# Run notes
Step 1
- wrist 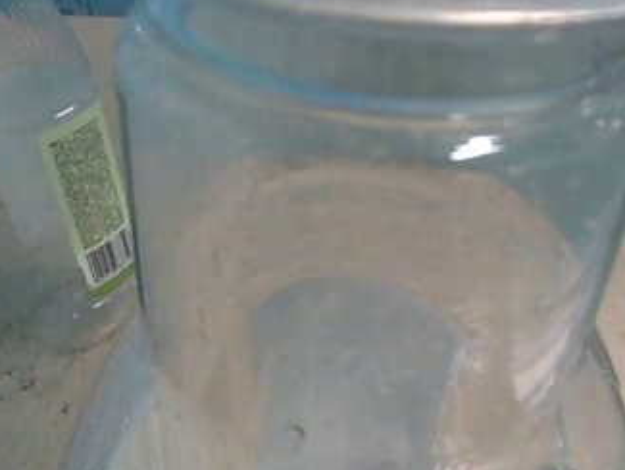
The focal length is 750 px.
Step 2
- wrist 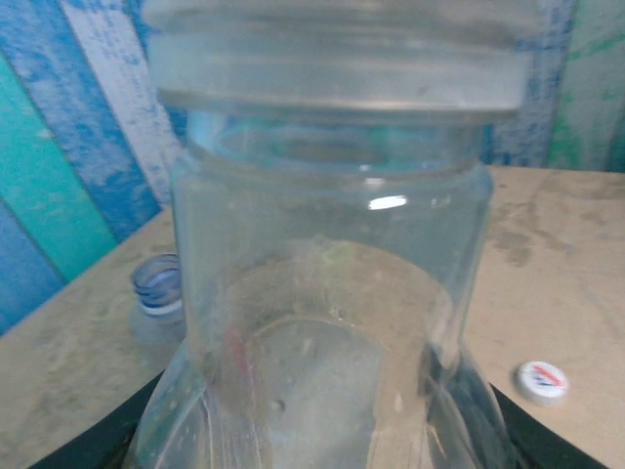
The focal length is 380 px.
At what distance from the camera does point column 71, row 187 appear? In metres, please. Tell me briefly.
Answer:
Point column 71, row 187 sits about 0.527 metres away.
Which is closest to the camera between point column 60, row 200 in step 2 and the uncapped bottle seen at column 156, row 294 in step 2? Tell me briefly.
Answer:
The uncapped bottle seen at column 156, row 294 in step 2 is closest.
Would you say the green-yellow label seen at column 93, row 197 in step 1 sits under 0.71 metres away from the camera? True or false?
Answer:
true
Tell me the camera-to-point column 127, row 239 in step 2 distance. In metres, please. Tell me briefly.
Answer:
Roughly 0.591 metres.
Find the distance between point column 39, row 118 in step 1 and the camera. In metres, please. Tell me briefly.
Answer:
Approximately 0.286 metres.
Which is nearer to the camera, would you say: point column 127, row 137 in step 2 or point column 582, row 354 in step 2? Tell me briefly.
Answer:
Going with point column 582, row 354 in step 2.
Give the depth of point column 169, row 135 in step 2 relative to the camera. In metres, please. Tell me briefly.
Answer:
0.658 metres, roughly.
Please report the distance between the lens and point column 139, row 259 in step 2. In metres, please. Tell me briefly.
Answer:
0.540 metres from the camera.
